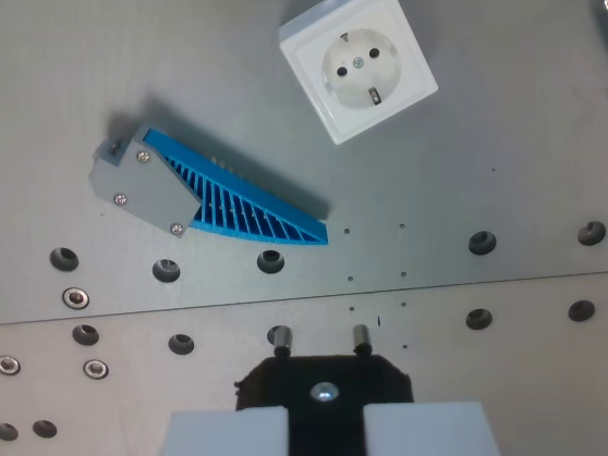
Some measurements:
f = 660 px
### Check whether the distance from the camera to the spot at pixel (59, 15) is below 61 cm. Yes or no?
Yes

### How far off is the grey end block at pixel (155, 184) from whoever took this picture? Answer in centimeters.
Maybe 37.1 cm.

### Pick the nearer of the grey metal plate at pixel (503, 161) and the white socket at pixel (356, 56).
The white socket is nearer the lens.

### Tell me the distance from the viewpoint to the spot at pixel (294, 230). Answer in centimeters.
I'd estimate 40.5 cm.

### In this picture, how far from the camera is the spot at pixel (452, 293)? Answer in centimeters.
45.3 cm or so.

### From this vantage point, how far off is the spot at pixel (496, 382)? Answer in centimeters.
It's roughly 48.6 cm from the lens.

